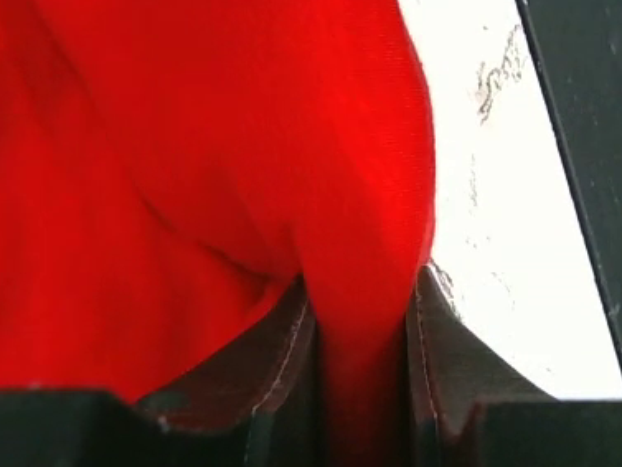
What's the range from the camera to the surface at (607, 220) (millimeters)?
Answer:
252 mm
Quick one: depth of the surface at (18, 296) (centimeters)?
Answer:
16.2 cm
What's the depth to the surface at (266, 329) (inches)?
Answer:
4.2 in
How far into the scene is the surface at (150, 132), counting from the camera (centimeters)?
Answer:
15.6 cm
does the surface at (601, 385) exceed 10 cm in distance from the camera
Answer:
yes
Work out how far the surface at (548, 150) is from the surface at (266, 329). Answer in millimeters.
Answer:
172 mm
